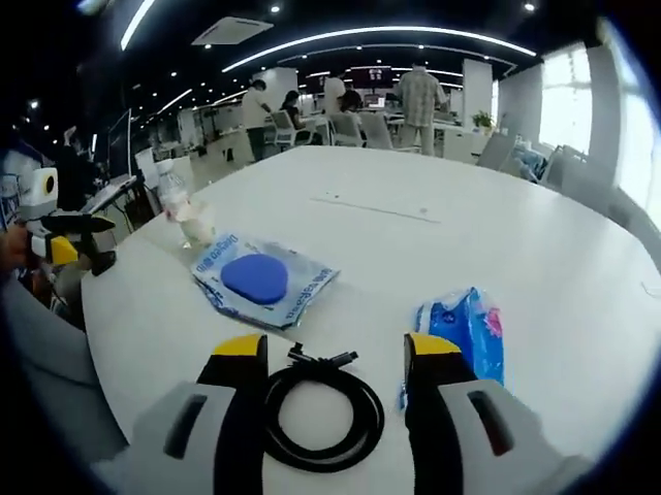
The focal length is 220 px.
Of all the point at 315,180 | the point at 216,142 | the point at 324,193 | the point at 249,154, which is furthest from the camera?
the point at 216,142

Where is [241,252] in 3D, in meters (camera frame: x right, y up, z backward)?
(-0.148, -0.014, -0.324)

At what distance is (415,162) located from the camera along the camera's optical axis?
75.3cm

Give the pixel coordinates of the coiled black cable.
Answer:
(322, 410)

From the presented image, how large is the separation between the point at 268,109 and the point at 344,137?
1.542 m

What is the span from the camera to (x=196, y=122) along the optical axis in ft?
14.486

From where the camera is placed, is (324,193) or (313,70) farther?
(313,70)

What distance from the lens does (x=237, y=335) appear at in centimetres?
21.6

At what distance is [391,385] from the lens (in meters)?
0.165

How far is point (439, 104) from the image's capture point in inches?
79.68

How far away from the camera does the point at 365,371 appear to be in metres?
0.180

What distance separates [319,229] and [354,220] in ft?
0.231

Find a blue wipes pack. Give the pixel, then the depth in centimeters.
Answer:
(467, 331), 16.5 centimeters

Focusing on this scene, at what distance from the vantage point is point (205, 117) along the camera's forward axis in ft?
14.665

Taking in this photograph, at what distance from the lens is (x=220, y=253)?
316mm

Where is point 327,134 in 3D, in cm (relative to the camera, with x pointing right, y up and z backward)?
(-10.6, 167.6, -306.8)

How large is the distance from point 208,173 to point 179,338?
4.674 m

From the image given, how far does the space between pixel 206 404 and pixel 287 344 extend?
0.553 feet

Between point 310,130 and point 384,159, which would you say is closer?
point 384,159
